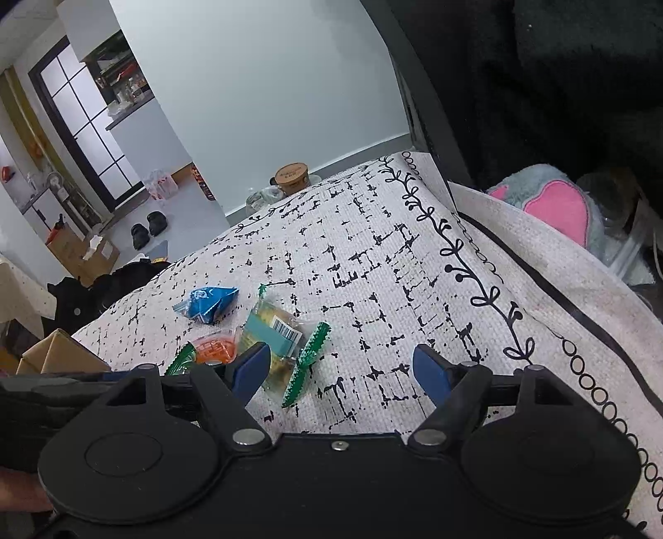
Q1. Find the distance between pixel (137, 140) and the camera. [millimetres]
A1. 1913 mm

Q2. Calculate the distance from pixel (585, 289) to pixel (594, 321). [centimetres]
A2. 2.1 cm

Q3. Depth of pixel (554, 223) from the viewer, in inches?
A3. 6.6 in

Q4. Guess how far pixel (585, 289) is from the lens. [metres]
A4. 0.145 m

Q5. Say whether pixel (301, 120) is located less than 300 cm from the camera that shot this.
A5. yes

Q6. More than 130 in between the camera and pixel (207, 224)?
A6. no

